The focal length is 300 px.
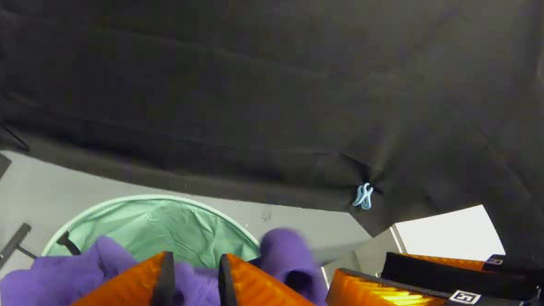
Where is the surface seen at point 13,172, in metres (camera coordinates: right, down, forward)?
(-0.842, 0.098, 0.708)

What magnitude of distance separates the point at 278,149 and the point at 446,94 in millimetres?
574

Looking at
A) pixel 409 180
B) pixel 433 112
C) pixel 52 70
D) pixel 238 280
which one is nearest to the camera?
pixel 238 280

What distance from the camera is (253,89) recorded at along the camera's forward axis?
0.748 m

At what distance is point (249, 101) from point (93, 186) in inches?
23.84

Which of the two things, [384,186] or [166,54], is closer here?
[166,54]

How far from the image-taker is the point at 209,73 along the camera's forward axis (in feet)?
2.232

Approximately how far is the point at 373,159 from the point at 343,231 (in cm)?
41.8

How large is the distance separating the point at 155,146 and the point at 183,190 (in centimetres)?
23.0

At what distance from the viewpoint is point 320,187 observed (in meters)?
1.134

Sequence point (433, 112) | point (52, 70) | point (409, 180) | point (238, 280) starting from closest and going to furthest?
point (238, 280)
point (52, 70)
point (433, 112)
point (409, 180)

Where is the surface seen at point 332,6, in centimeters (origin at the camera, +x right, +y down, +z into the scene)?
(15.7, -36.9, 59.2)

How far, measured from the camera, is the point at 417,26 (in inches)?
25.00

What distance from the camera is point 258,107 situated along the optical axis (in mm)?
799

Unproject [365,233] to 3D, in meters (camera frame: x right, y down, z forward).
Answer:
(0.438, 0.411, 1.268)

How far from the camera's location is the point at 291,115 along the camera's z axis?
2.765 feet

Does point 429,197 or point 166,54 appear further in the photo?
point 429,197

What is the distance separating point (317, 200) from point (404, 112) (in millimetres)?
535

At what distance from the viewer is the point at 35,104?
0.630m

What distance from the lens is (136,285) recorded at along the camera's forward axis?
0.103m

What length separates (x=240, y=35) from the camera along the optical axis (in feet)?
2.011

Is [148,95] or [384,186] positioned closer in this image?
[148,95]

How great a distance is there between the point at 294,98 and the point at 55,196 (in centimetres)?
81.8
